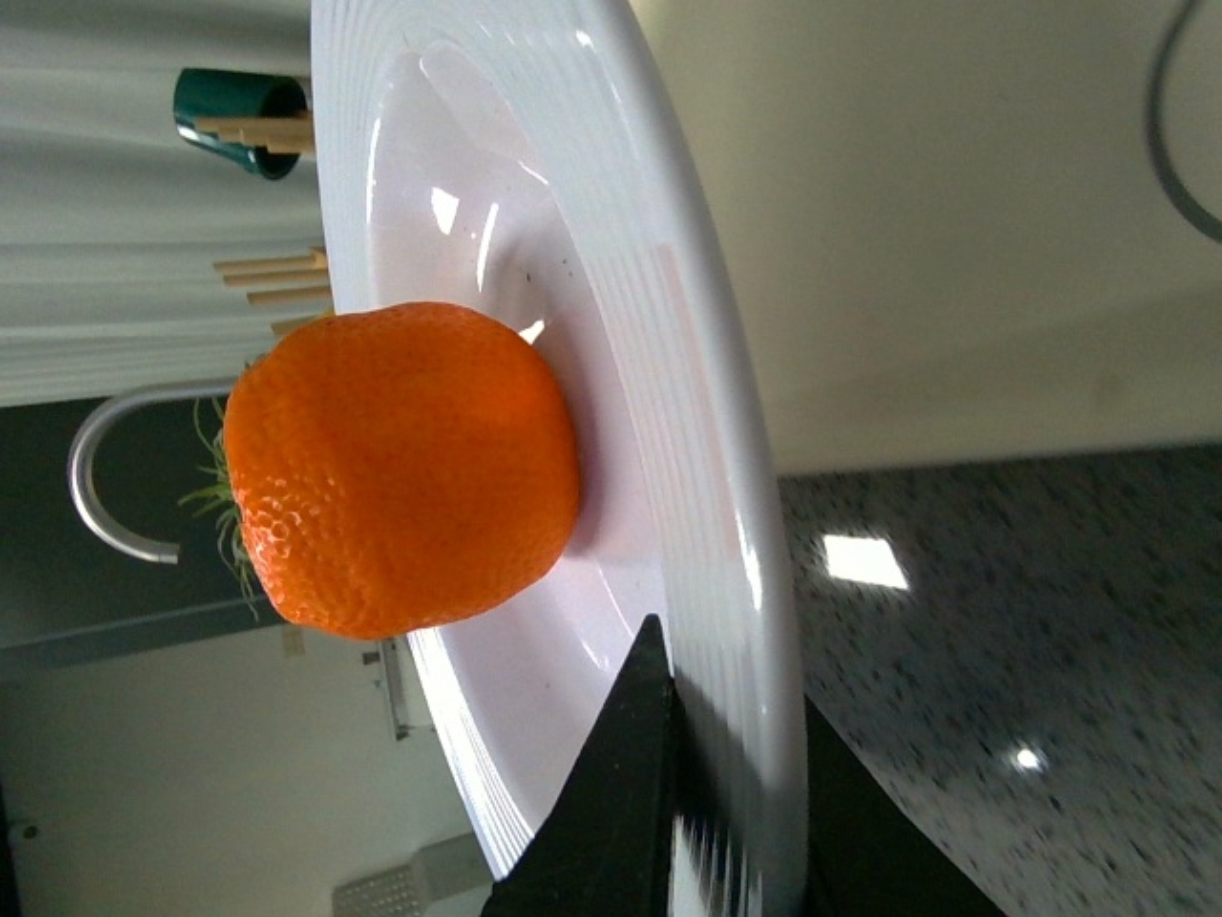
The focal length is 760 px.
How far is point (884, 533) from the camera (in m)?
0.169
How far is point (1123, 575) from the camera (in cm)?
11.9
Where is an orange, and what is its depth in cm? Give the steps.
Position in the image: (401, 444)
Edge pixels: (236, 501), (573, 433)
Apparent span = sqrt((573 - 236)^2 + (501 - 433)^2) = 344 px
Physical span ≈ 6.4 cm
Distance = focal length * physical span / apparent span = 760 * 6.4 / 344 = 14.1 cm
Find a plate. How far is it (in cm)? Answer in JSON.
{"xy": [506, 172], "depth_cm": 15.3}
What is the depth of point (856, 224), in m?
0.155
